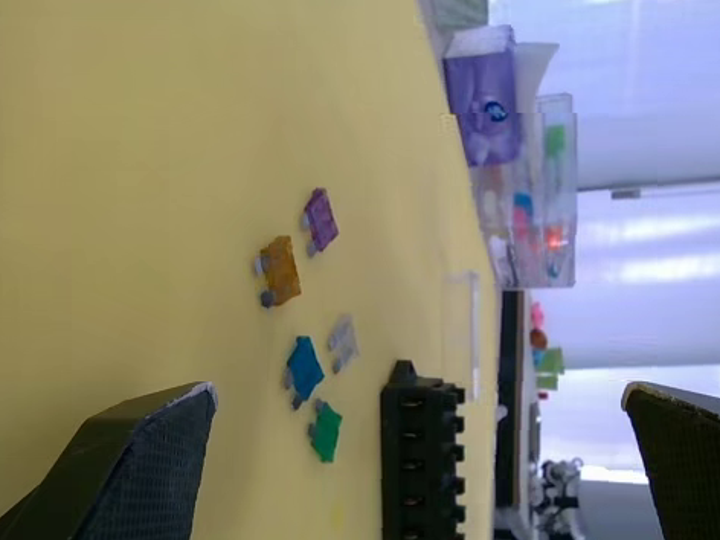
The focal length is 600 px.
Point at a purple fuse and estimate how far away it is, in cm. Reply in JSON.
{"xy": [319, 218], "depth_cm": 19.9}
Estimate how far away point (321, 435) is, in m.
0.201
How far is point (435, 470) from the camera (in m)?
0.285
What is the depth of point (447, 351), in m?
0.443
